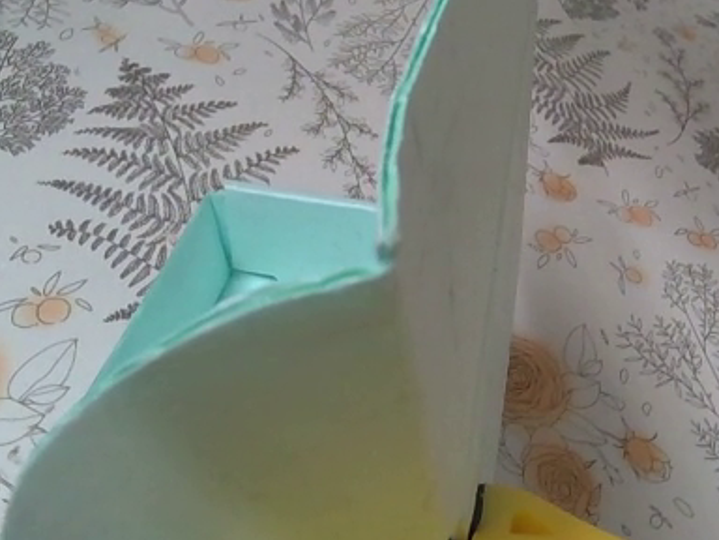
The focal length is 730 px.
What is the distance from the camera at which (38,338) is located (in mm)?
250

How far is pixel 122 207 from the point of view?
0.952ft

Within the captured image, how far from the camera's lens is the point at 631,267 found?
0.327m

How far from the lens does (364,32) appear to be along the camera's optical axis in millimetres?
396

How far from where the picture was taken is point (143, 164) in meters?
0.306

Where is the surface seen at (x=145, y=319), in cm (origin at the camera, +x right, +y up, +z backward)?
(-5.9, -1.4, -21.3)

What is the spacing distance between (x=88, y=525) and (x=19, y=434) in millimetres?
180

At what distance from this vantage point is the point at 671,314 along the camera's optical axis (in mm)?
314

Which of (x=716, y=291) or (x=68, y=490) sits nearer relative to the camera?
(x=68, y=490)

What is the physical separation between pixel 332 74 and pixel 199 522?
32.4 cm

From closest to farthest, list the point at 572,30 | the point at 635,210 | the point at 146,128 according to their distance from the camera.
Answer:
the point at 146,128, the point at 635,210, the point at 572,30

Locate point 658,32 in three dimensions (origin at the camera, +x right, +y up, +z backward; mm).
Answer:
(203, 161, -473)

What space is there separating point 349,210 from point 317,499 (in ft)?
0.592

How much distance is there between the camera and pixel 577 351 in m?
0.290

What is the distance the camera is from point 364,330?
0.169 ft

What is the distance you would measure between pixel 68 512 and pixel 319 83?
315 millimetres

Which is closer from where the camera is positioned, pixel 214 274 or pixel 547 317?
pixel 214 274

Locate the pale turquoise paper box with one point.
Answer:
[452, 158]
